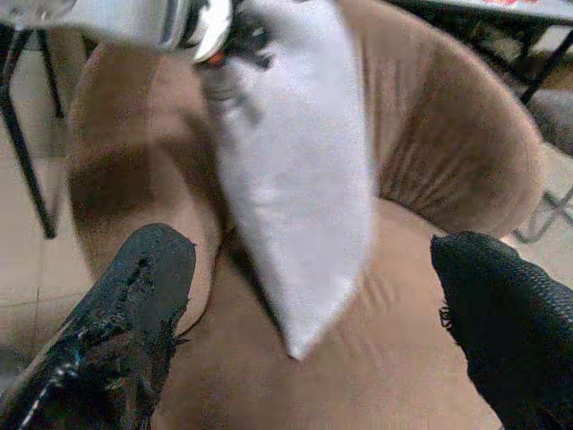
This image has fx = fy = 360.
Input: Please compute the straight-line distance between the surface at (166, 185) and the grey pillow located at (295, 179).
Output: Roughly 15.7cm
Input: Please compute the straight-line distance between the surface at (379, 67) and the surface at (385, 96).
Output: Roughly 5.5cm
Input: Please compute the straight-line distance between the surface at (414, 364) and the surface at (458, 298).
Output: Roughly 51.2cm
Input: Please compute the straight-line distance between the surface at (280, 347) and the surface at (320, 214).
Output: Roughly 19.3cm
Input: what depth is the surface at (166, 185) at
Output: Roughly 44.2cm
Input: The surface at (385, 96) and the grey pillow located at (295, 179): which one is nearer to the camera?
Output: The grey pillow located at (295, 179)
